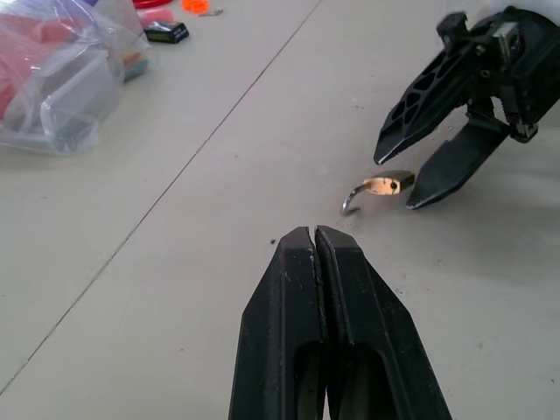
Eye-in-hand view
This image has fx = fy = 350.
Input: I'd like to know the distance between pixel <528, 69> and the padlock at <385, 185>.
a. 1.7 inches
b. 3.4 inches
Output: b.
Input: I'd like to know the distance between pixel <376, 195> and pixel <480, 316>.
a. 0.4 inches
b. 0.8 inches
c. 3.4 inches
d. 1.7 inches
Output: c.
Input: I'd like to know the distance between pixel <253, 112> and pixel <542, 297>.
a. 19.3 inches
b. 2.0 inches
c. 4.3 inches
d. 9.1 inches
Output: d.
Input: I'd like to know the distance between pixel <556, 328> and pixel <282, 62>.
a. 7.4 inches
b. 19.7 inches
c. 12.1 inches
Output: c.
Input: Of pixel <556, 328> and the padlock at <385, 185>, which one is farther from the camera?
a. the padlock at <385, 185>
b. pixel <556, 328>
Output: a.
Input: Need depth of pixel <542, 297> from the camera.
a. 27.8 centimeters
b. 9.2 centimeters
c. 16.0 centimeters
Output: c.
